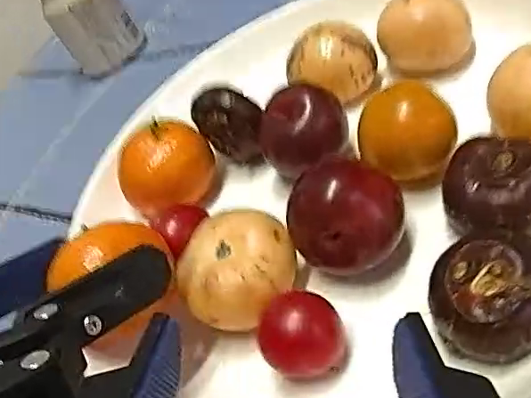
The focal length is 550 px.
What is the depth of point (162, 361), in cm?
10.8
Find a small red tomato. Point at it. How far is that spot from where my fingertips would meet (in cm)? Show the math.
Where the fingertips would meet: pixel (288, 342), depth ≈ 12.9 cm
Small red tomato: pixel (298, 334), depth ≈ 16.0 cm
Ahead = object depth - fingertip depth = 16.0 - 12.9 = 3.1 cm
Right of the fingertips ≈ 0.3 cm
Down from the fingertips ≈ 0.6 cm
Distance = sqrt(ahead^2 + right^2 + down^2) = sqrt(3.1^2 + 0.3^2 + 0.6^2) = 3.2 cm
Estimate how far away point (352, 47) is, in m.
0.250
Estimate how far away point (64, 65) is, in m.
0.521
